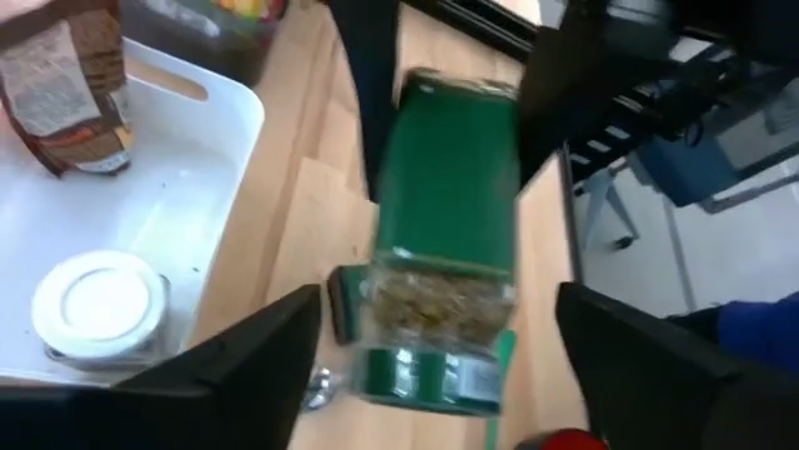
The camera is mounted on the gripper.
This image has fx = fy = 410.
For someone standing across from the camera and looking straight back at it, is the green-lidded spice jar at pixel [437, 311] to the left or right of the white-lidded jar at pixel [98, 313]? Left
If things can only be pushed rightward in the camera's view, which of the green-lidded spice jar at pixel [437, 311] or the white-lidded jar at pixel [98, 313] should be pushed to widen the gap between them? The green-lidded spice jar
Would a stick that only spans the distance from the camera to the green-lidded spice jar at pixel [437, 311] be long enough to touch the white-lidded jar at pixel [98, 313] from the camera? No
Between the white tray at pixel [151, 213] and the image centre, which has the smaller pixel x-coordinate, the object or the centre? The object
